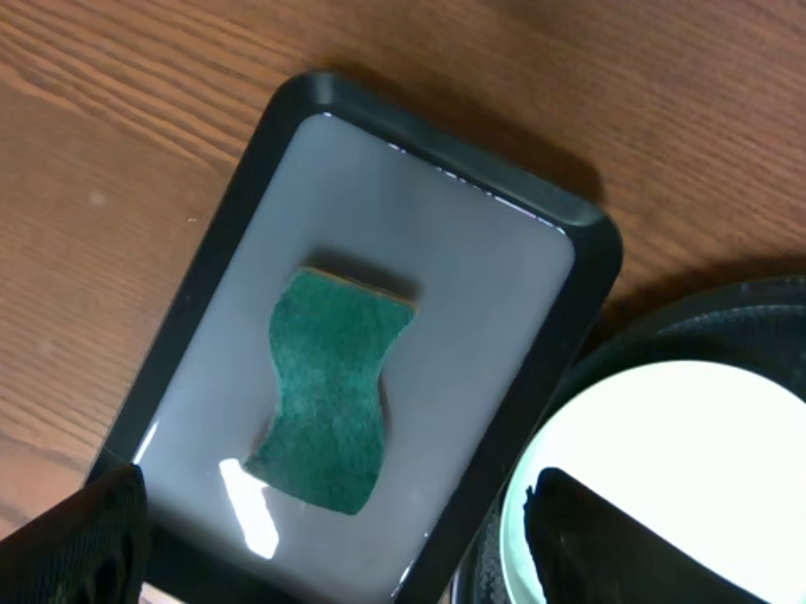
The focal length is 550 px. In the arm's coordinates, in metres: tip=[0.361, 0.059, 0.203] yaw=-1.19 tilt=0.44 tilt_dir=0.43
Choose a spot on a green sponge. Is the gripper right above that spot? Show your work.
Green sponge: pixel (340, 321)
Where the gripper would land: (344, 363)
Error right in the image ≈ -0.002 m
Error up in the image ≈ 0.021 m
Image right, in the arm's axes = (cos(yaw), sin(yaw)) = (cos(-1.19), sin(-1.19)) = (0.372, -0.928)
Image up, in the arm's axes = (-sin(yaw), cos(yaw)) = (0.928, 0.372)
Move = error right × image right + error up × image up = -0.002 × (0.372, -0.928) + 0.021 × (0.928, 0.372) = (0.019, 0.010) m
New position = tip + move = (0.361, 0.059) + (0.019, 0.010) = (0.380, 0.069) m
Distance to move = √(0.019² + 0.010²) = 0.021 m
Lined up (within 0.02 m)? 0.021 ≥ 0.02, so no
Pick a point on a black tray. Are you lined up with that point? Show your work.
Black tray: pixel (783, 328)
Where the gripper would land: (344, 363)
Error right in the image ≈ 0.238 m
Error up in the image ≈ 0.020 m
Image right, in the arm's axes = (cos(yaw), sin(yaw)) = (cos(-1.19), sin(-1.19)) = (0.372, -0.928)
Image up, in the arm's axes = (-sin(yaw), cos(yaw)) = (0.928, 0.372)
Move = error right × image right + error up × image up = 0.238 × (0.372, -0.928) + 0.020 × (0.928, 0.372) = (0.107, -0.213) m
New position = tip + move = (0.361, 0.059) + (0.107, -0.213) = (0.468, -0.154) m
Distance to move = √(0.107² + (-0.213)²) = 0.238 m
Lined up (within 0.02 m)? 0.238 ≥ 0.02, so no
